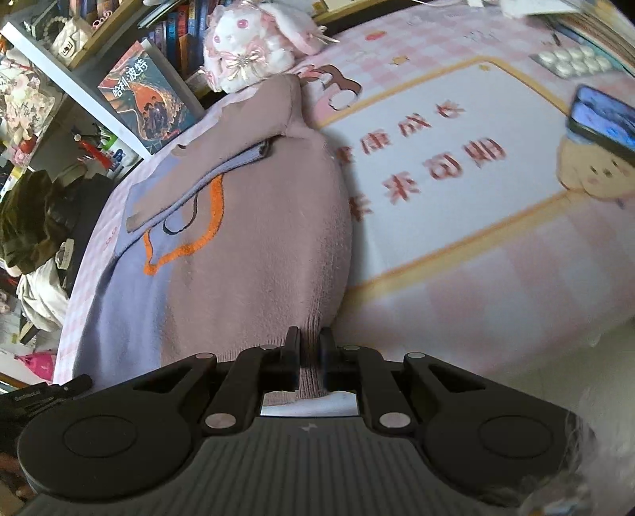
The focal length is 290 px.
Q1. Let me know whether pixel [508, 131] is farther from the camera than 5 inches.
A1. Yes.

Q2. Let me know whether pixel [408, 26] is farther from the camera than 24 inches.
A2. No.

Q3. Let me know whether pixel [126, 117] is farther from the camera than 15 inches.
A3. Yes.

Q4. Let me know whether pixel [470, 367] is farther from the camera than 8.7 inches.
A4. No.

